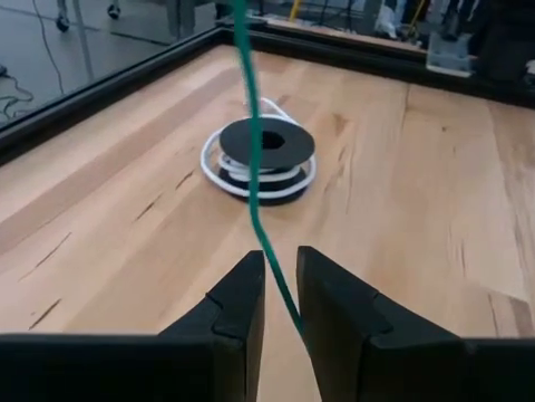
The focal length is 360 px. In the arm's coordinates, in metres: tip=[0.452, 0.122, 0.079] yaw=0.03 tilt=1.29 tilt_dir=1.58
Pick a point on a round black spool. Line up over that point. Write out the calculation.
Round black spool: pixel (289, 143)
Where the gripper would land: (254, 394)
Gap right in the picture ≈ 0.023 m
Gap up in the picture ≈ 0.153 m
Picture right, in the arm's axes = (cos(yaw), sin(yaw)) = (cos(0.03), sin(0.03)) = (1.000, 0.030)
Picture up, in the arm's axes = (-sin(yaw), cos(yaw)) = (-0.030, 1.000)
Move = gap right × picture right + gap up × picture up = 0.023 × (1.000, 0.030) + 0.153 × (-0.030, 1.000) = (0.018, 0.154) m
Goal = tip + move = (0.452, 0.122) + (0.018, 0.154) = (0.470, 0.276) m
Length of the move = √(0.018² + 0.154²) = 0.155 m
Lined up before moving (within 0.02 m)? 0.155 ≥ 0.02, so no
